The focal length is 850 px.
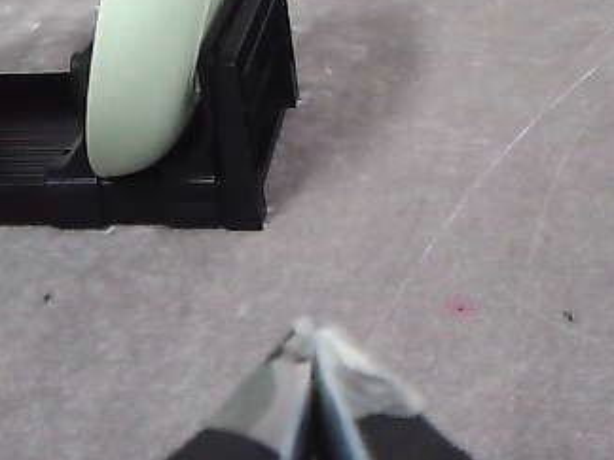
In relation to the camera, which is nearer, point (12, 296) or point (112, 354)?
point (112, 354)

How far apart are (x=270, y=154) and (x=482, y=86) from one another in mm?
121

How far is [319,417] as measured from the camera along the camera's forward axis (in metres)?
0.11

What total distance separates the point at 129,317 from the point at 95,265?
0.04m

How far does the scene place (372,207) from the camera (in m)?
0.36

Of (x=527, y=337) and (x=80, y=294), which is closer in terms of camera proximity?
(x=527, y=337)

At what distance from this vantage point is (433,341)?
0.978 ft

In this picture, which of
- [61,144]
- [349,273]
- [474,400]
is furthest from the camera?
[61,144]

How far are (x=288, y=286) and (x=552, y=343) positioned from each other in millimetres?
99

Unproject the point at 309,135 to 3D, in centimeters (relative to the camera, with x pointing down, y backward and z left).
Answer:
(-4.7, -41.7, -0.1)

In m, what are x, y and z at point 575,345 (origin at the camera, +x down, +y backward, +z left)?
(0.039, -0.290, -0.090)

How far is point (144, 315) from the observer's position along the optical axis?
1.063 feet

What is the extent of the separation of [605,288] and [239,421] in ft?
0.79

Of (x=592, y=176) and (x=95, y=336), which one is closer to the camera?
(x=95, y=336)

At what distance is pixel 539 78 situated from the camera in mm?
439

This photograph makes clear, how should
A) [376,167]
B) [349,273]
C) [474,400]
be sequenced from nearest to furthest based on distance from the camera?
1. [474,400]
2. [349,273]
3. [376,167]

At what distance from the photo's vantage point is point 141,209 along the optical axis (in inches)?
14.40

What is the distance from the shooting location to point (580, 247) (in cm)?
32.9

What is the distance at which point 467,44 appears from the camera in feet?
1.57

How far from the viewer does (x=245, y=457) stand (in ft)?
0.30

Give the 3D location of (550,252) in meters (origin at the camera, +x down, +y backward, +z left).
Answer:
(0.009, -0.329, -0.094)

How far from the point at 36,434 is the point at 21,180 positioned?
129 mm

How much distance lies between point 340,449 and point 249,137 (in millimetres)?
248
